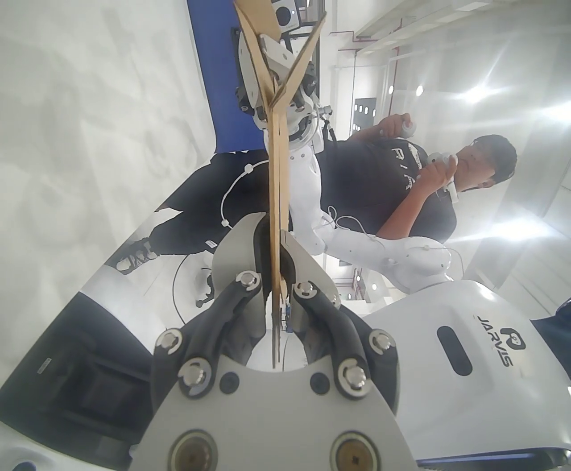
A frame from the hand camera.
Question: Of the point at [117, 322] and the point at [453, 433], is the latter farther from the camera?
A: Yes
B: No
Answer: B: No

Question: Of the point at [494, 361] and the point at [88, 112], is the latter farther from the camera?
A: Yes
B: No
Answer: B: No

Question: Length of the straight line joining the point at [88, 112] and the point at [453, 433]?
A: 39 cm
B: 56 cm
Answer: B: 56 cm

